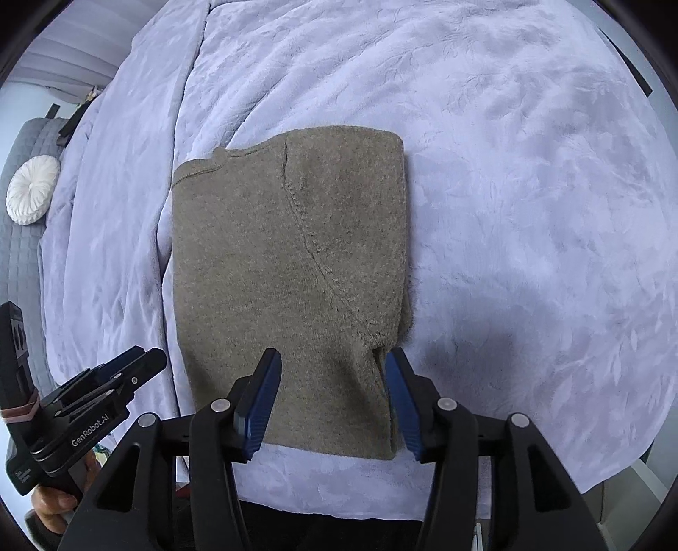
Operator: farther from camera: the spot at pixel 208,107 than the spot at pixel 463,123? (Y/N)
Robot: Y
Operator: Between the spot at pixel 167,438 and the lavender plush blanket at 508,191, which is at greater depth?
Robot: The lavender plush blanket at 508,191
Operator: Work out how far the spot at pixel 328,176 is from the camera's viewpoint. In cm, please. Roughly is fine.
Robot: 18 cm
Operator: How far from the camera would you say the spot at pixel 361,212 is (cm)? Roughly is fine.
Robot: 17 cm
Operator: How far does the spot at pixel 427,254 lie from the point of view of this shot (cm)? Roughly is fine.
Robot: 18 cm
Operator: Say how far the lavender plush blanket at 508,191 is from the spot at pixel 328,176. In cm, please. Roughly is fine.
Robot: 14 cm
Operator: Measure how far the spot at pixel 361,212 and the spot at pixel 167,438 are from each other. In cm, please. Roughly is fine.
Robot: 17 cm
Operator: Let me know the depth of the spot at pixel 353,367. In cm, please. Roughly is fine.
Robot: 17 cm
